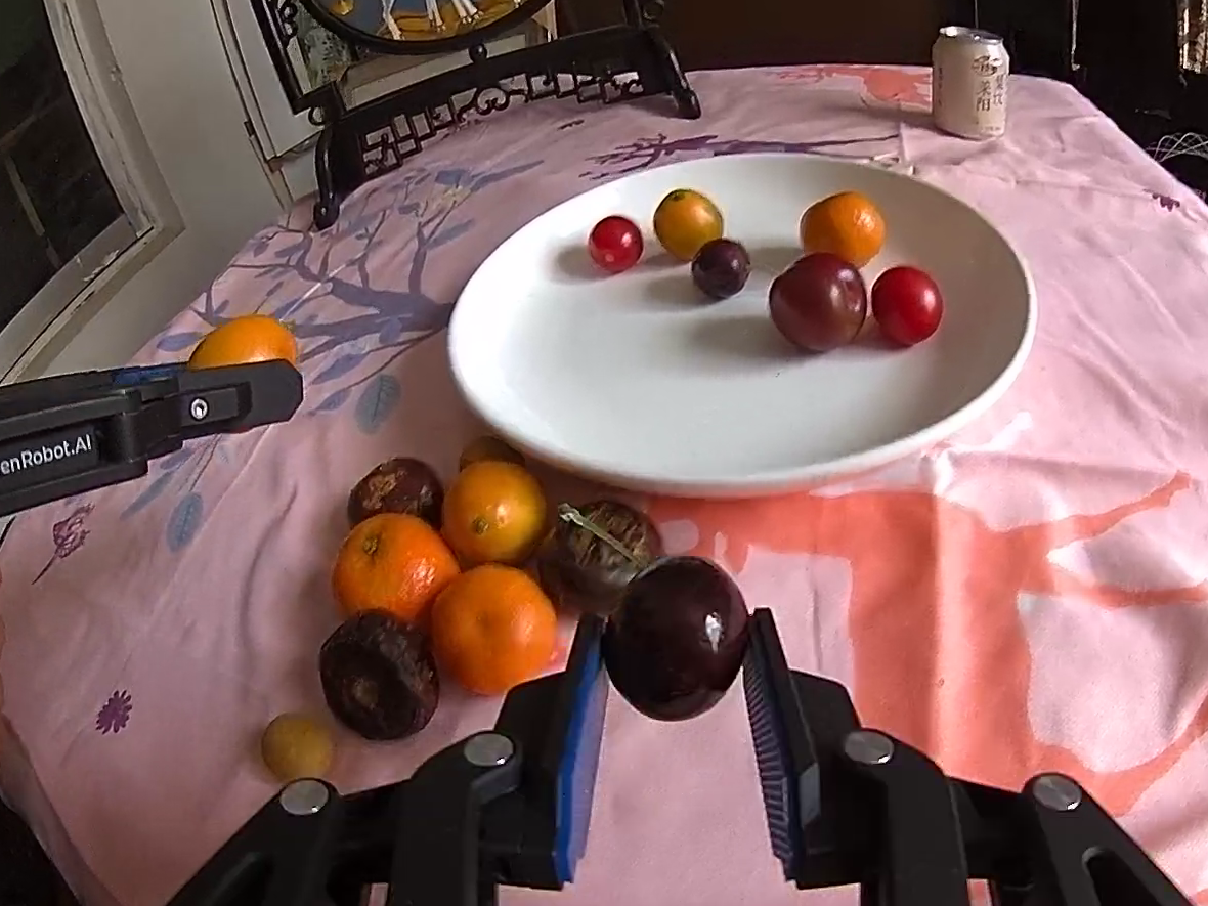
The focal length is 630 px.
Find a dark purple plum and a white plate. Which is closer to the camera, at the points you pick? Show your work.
Dark purple plum: at (675, 636), depth ~ 10.5 cm
White plate: at (635, 382), depth ~ 25.7 cm
Compare the depths: 10.5 < 25.7
Closer to the camera: dark purple plum
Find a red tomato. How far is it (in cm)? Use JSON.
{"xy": [907, 303], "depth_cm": 23.0}
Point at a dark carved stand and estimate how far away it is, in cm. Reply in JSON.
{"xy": [629, 58], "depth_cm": 52.9}
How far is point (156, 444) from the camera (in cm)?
11.4
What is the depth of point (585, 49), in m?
0.513
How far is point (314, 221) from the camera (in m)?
0.531
